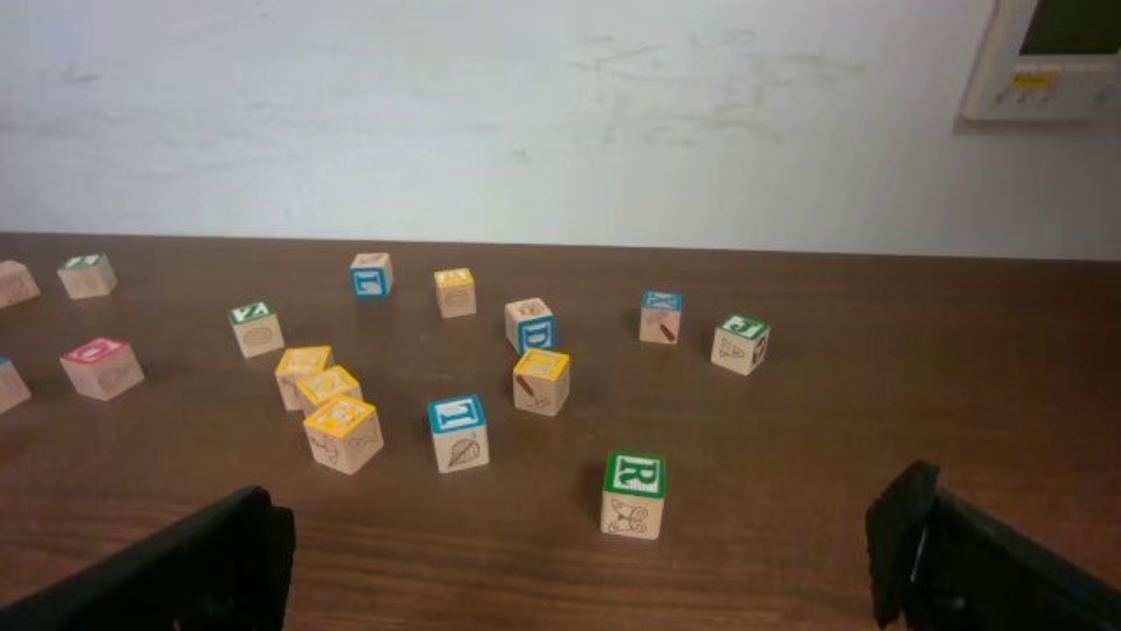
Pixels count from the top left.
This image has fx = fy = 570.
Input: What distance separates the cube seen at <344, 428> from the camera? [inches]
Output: I'd say 13.0 in.
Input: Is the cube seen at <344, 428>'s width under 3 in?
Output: yes
